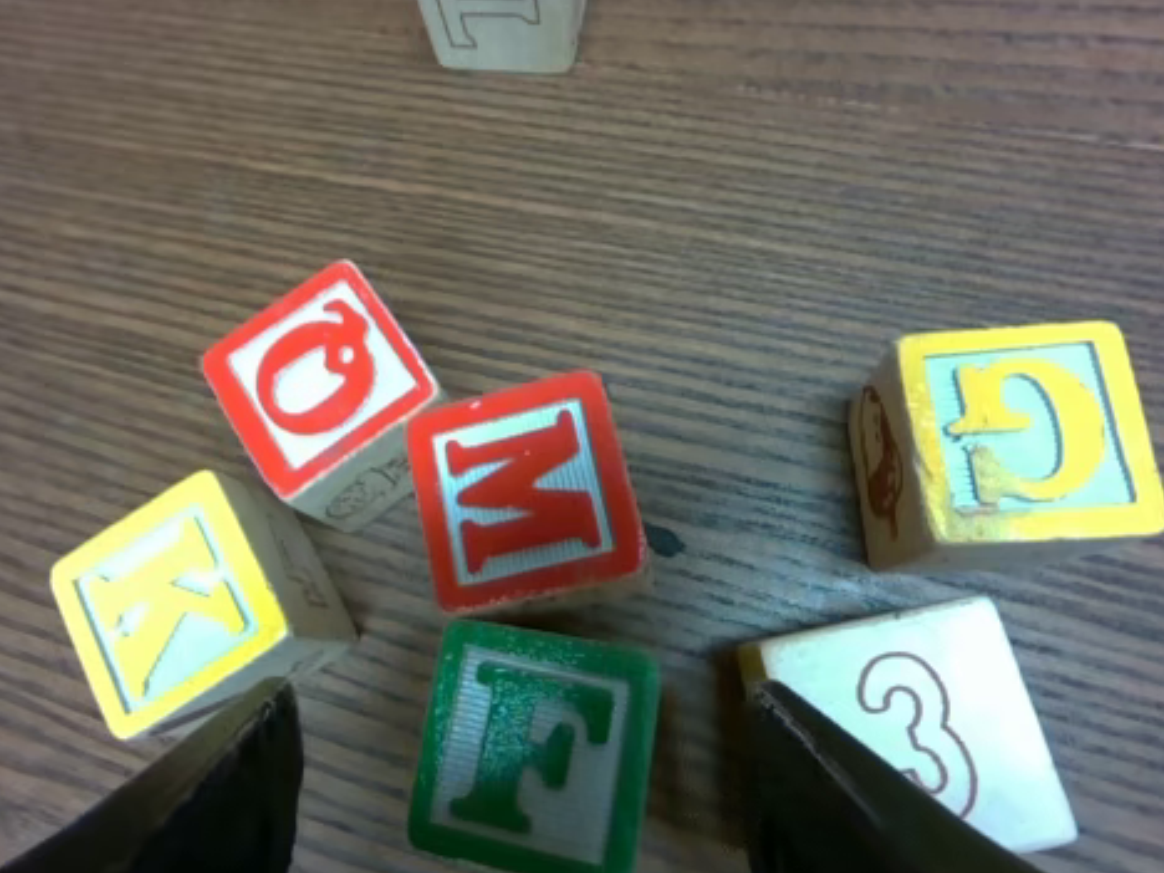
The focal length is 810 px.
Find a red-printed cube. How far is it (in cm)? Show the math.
Position in the image: (319, 379)
Edges: (269, 309), (396, 499)
Apparent size = sqrt((396 - 269)^2 + (499 - 309)^2) = 229 px
Physical size ≈ 3.8 cm
Distance = focal length * physical size / apparent size = 810 * 3.8 / 229 = 13.4 cm
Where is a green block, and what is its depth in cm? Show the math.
Position in the image: (531, 789)
Edges: (426, 733), (646, 774)
Apparent size = sqrt((646 - 426)^2 + (774 - 733)^2) = 224 px
Physical size ≈ 2.9 cm
Distance = focal length * physical size / apparent size = 810 * 2.9 / 224 = 10.5 cm
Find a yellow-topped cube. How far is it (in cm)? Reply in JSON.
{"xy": [1006, 468], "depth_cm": 10.6}
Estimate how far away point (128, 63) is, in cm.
19.0
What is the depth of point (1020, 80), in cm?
15.5
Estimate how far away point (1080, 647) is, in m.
0.125
